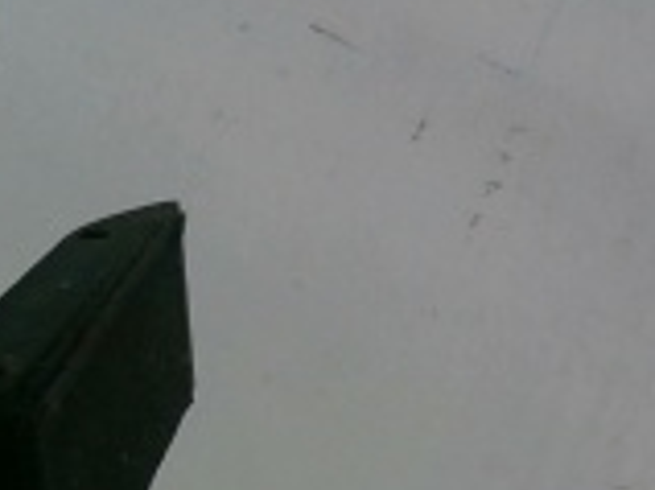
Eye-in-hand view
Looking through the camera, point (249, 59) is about 280 millimetres away.
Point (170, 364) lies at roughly 103 millimetres from the camera.
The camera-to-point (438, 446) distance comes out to 267 millimetres.
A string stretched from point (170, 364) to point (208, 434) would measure 187 millimetres.
